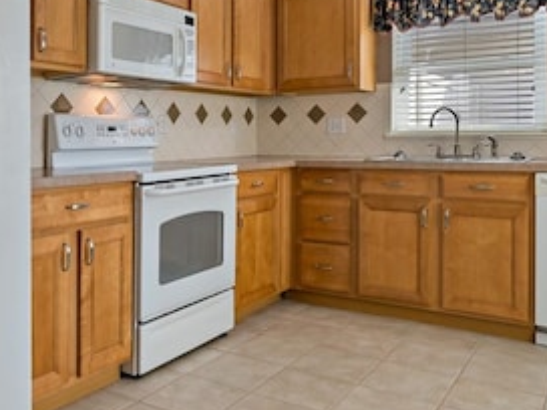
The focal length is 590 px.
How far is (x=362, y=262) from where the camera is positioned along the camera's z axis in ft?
12.3

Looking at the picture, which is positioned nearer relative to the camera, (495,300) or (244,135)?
(495,300)

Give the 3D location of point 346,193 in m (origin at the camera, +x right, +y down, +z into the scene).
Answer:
(0.43, -0.08, 3.76)

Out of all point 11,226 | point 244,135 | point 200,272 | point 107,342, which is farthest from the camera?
point 244,135

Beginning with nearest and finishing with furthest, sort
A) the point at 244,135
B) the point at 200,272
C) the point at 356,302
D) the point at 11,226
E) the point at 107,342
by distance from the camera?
the point at 11,226 → the point at 107,342 → the point at 200,272 → the point at 356,302 → the point at 244,135

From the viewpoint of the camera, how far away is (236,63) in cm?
383

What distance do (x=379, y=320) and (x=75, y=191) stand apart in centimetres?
211

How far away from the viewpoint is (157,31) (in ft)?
9.95

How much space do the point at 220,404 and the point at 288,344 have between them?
0.79 meters

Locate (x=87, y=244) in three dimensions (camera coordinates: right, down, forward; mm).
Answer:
(-765, 157, 2370)

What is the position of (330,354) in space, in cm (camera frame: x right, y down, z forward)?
(26, 73, 312)

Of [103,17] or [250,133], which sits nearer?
[103,17]

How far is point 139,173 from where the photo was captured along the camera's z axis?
258 centimetres

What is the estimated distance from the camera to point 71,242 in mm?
2301

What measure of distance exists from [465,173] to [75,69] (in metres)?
2.14

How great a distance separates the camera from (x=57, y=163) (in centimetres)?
266

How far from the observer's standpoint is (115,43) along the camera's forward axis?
2763mm

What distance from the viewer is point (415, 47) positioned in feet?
13.3

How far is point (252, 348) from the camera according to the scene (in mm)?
3169

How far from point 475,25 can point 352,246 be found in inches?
62.7

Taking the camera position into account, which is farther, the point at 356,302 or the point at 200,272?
the point at 356,302

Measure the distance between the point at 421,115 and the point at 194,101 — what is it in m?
1.52

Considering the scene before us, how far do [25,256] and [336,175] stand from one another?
2303mm
